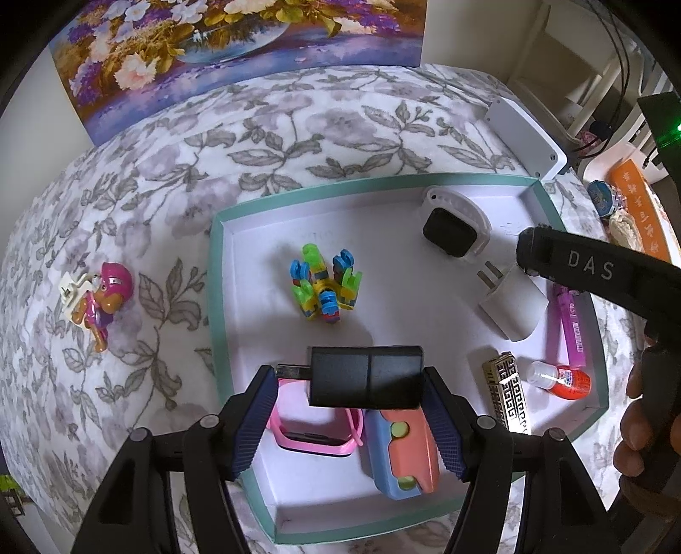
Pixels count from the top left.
(1) To drag a selection box from the center of the pink watch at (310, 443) to the center of the colourful block toy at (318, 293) in top-origin pixel coordinates, would the y displacement be negative or positive?
Solution: negative
(2) Cutting away the image from the bottom up, is the pink watch gone before the colourful block toy?
Solution: yes
